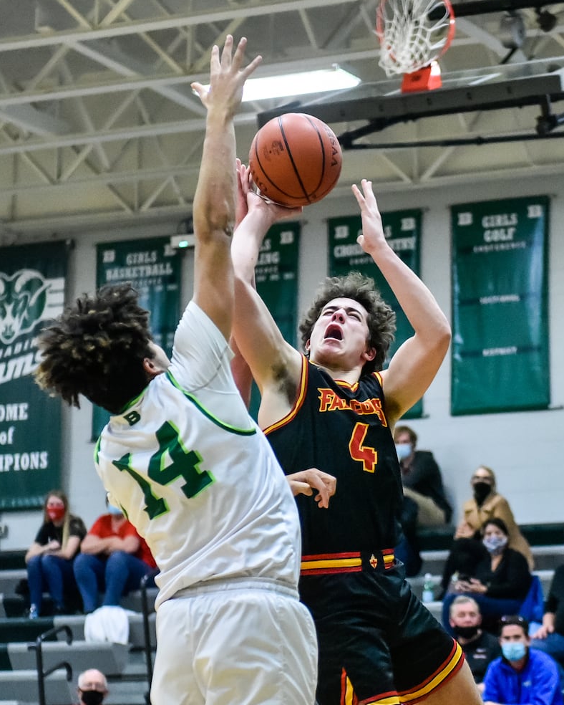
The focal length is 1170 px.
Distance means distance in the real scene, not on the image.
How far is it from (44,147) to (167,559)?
11.1 m

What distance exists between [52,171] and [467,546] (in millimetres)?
7793

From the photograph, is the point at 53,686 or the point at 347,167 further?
the point at 347,167

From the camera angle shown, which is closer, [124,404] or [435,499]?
[124,404]

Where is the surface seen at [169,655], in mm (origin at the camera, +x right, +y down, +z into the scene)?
(-320, 866, 3340)

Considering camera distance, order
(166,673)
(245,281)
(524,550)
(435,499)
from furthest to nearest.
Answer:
(435,499) → (524,550) → (245,281) → (166,673)

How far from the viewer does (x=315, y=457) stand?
4.27 m

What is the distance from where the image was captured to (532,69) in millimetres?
7832

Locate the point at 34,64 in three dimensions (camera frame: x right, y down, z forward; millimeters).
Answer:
(-2884, -3360, 13642)

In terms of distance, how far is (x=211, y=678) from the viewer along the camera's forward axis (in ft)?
10.7

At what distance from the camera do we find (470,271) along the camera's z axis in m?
13.8

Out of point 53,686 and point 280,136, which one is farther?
point 53,686

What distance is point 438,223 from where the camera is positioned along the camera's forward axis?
46.6ft

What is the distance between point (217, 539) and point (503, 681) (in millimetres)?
6245

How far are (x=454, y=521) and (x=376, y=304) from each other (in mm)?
8810

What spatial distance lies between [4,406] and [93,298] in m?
12.6

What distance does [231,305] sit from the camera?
3492mm

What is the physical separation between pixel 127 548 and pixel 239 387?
319 inches

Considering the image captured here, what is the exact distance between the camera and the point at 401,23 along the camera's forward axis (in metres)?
8.37

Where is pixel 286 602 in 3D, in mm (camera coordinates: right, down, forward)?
(13, 717, 3363)

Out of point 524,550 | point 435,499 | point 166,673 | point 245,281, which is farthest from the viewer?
point 435,499

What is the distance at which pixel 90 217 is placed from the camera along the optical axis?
15720 millimetres

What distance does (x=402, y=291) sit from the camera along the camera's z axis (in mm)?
4570
